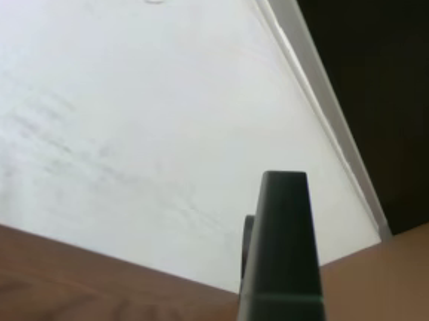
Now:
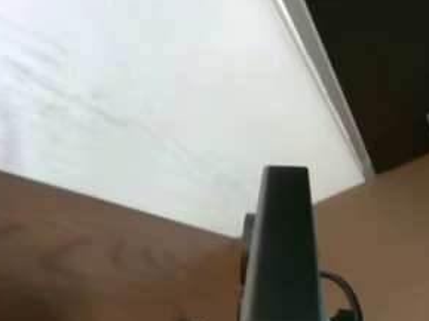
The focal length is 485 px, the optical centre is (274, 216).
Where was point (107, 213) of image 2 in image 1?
[112, 270]
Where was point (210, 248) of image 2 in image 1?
[218, 307]
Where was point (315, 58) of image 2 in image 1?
[330, 119]
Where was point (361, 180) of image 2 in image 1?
[377, 240]
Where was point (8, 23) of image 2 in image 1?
[13, 79]
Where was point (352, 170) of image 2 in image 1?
[367, 229]
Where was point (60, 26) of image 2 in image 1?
[66, 82]
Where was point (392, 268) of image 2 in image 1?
out of view
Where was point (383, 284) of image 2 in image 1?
out of view
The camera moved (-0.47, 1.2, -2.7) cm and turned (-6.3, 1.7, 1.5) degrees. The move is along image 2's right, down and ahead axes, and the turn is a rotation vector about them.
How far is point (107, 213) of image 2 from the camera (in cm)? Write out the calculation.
Same point in image 1: (112, 270)
Lens distortion: small
Corrected for the turn = (112, 270) rotated by (6.3, -1.7, -1.5) degrees = (98, 221)
Disparity in x = 98 - 107 = -9 px, too small to triangulate
Depth by eye ≈ 71.9 cm
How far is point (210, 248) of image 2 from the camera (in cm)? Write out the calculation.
Same point in image 1: (218, 307)
Lens distortion: small
Corrected for the turn = (218, 307) rotated by (6.3, -1.7, -1.5) degrees = (206, 255)
Disparity in y = 255 - 248 = 7 px, too small to triangulate
Depth by eye ≈ 105.1 cm
